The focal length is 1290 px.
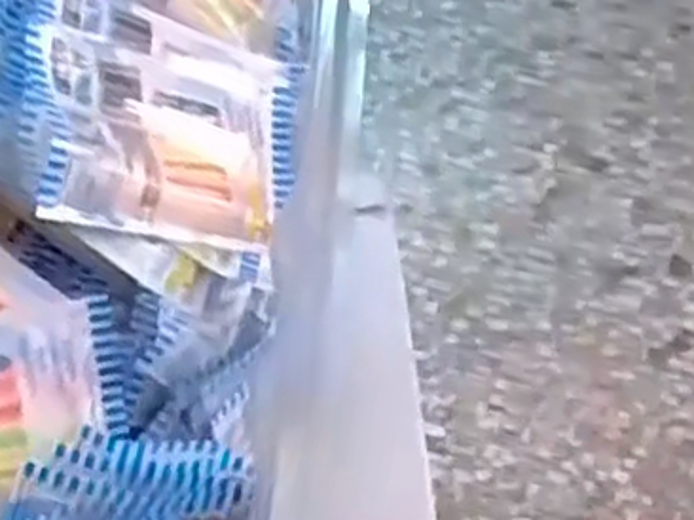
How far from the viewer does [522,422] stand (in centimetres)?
135.4

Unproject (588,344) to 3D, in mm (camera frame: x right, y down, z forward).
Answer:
(272, 95, 1431)

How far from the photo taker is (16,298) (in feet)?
1.37

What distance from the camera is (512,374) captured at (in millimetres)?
1415

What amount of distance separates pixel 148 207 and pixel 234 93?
2.53 inches

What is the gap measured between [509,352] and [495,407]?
0.09 meters

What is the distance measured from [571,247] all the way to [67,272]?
1165mm

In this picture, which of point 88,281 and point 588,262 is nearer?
point 88,281

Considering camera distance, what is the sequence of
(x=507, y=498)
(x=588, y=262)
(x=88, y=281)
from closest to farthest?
(x=88, y=281), (x=507, y=498), (x=588, y=262)

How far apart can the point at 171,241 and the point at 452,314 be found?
3.504ft

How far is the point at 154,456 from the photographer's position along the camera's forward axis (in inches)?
14.78

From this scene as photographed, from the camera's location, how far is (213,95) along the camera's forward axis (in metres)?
0.46

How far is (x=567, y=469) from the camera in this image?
4.264 ft

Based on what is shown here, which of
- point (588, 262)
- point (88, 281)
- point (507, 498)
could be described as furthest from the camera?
point (588, 262)

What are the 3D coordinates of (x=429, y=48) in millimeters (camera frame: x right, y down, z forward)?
(122, -311, 1900)

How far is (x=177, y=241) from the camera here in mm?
436

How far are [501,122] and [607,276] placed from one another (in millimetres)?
352

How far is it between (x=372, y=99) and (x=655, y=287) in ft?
1.72

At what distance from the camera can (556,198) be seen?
160.9 cm

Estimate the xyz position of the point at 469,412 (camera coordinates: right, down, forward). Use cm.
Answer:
(13.1, 16.3, 136.6)

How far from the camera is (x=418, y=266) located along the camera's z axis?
5.021 ft

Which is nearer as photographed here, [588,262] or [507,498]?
[507,498]
